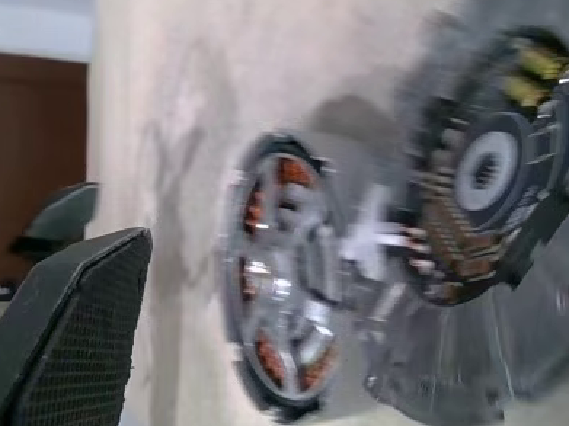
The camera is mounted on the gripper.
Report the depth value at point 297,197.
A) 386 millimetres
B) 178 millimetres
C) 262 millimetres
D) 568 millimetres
B)
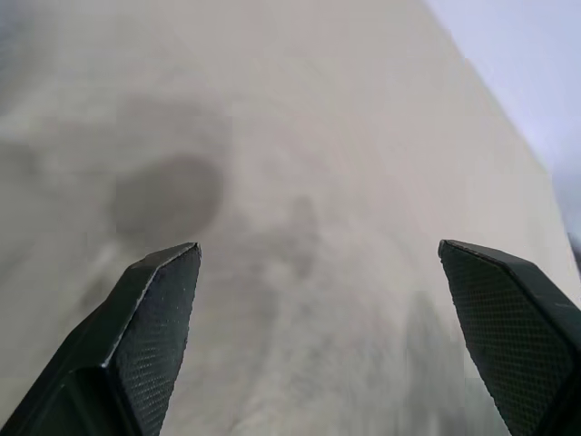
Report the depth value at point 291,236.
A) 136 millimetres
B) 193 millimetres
B)
